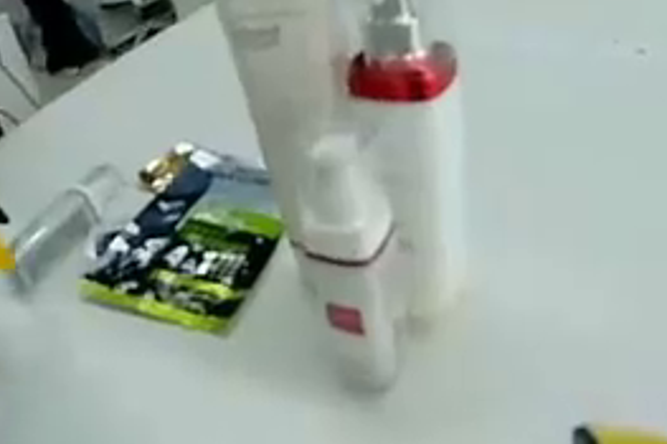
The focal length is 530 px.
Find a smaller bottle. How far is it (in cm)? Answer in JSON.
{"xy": [343, 201], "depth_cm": 17.2}
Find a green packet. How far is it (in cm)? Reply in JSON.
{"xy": [186, 260], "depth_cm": 32.5}
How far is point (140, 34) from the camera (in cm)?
343.3
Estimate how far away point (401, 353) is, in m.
0.236
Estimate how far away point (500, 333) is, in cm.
22.9
